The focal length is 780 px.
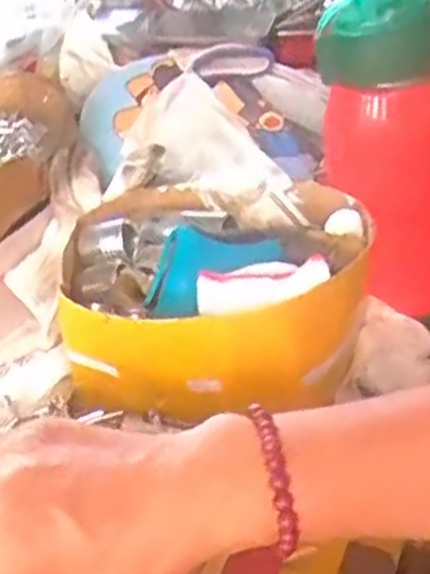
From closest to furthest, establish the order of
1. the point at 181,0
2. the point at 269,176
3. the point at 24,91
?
1. the point at 269,176
2. the point at 24,91
3. the point at 181,0

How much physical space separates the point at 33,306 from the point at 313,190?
20.7 cm

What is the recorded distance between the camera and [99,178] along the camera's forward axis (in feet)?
1.850

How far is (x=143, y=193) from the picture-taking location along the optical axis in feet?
1.705

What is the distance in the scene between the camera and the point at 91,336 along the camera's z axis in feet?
1.437

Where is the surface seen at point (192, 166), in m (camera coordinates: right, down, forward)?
(-0.015, -0.078, 0.518)

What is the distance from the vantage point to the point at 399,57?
0.457 meters

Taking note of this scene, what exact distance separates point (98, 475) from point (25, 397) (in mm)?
201

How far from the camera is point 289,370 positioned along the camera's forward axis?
41.5cm

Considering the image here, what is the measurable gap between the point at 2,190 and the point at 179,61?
0.784 feet

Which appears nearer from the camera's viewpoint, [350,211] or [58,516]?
[58,516]

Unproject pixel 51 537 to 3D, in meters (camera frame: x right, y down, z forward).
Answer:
(-0.064, 0.099, 0.299)

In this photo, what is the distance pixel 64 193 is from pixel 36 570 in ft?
0.958

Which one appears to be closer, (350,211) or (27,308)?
(350,211)

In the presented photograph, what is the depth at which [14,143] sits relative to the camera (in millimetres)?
570

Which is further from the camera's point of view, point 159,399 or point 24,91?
point 24,91

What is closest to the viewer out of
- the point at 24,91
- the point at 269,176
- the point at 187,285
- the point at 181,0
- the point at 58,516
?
the point at 58,516

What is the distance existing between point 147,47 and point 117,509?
48.6 cm

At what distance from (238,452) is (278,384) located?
0.323ft

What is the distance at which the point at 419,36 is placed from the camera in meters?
0.448

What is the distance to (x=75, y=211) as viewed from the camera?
529mm

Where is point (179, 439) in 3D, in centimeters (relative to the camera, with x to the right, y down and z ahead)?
(-1.5, 6.5, 33.1)

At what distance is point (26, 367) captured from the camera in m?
0.521
